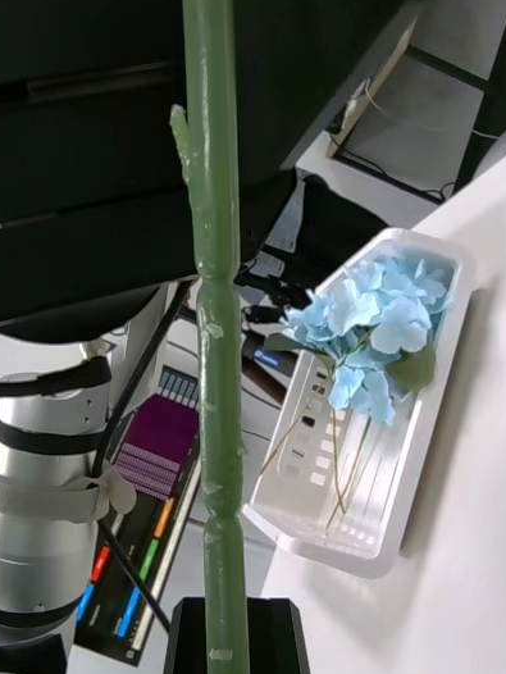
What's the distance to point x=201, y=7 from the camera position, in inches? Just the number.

2.6

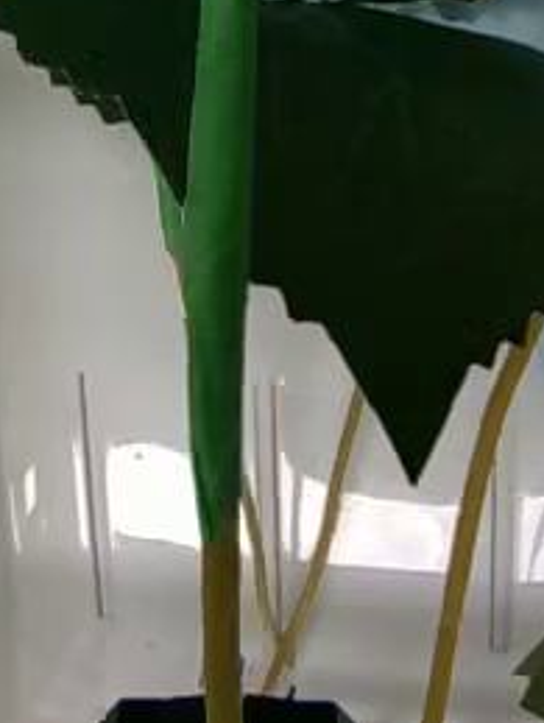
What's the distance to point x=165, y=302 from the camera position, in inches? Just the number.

11.0

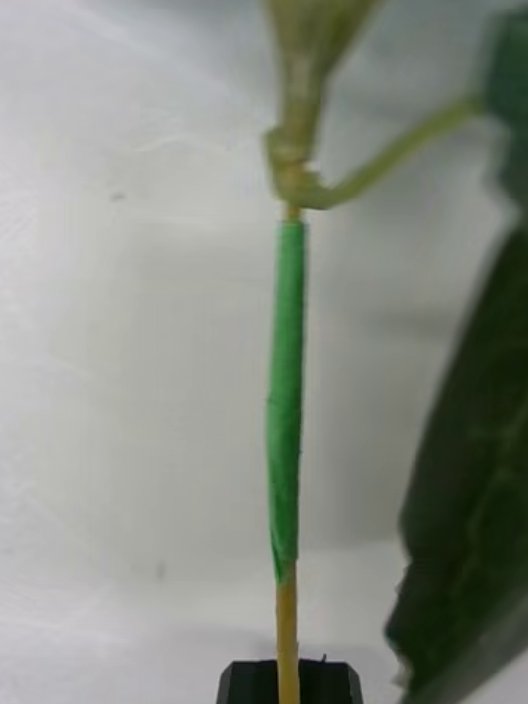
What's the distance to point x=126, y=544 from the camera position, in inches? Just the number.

4.5

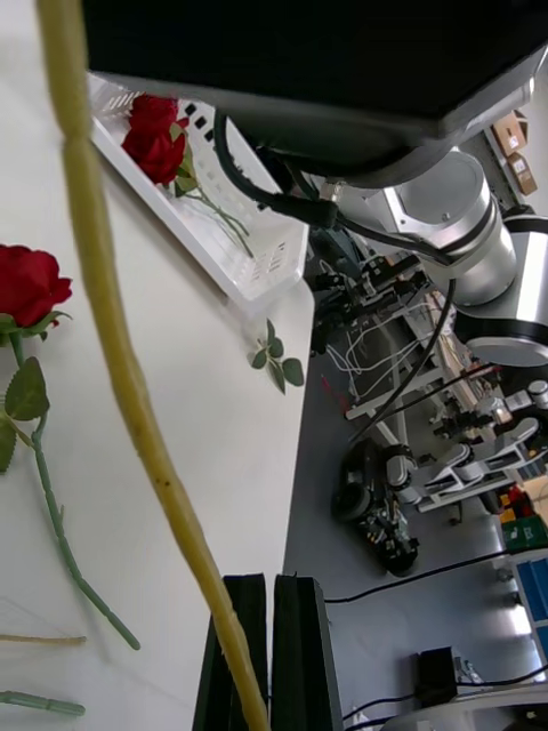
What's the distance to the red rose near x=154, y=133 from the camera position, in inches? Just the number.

24.1

